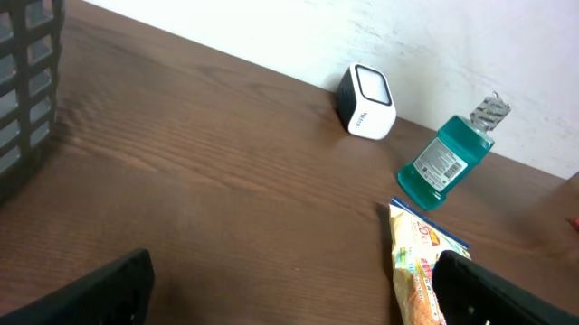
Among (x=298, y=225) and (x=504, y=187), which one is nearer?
(x=298, y=225)

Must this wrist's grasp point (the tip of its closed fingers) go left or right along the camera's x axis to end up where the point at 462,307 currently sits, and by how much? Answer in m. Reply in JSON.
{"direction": "right", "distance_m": 0.049}

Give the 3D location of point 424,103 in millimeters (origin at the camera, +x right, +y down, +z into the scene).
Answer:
(307, -139, 674)

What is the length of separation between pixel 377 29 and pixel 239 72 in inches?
10.91

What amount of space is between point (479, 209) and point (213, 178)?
465 millimetres

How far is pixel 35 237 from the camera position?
209mm

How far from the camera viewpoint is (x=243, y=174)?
13.46 inches

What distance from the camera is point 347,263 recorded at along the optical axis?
308 millimetres

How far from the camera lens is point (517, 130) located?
74.4cm

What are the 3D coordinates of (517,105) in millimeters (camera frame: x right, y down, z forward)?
(540, -140, 695)

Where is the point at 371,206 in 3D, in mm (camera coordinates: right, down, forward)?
(108, 58, 397)

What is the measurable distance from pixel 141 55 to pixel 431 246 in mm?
473

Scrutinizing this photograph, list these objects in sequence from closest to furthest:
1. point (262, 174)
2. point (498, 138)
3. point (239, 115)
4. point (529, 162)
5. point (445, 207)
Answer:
1. point (262, 174)
2. point (239, 115)
3. point (445, 207)
4. point (498, 138)
5. point (529, 162)

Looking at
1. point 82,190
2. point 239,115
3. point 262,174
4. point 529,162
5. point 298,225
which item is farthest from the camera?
point 529,162

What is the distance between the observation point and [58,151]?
0.267 metres

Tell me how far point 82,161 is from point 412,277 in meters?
0.330

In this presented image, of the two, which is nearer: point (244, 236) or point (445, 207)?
point (244, 236)

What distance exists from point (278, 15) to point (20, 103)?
449mm

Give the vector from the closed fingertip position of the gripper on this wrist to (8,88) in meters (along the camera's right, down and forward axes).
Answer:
(-0.156, -0.076, 0.066)

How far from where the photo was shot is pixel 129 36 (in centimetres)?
46.6

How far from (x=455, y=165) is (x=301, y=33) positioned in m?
0.359

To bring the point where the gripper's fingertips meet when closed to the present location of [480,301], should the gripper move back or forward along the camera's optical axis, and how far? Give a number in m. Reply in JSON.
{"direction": "back", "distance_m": 0.022}

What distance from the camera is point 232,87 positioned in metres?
0.482

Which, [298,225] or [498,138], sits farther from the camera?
[498,138]

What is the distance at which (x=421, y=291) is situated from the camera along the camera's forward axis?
26.3 cm

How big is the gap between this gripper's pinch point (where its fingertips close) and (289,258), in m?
0.197

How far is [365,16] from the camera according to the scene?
0.543 metres
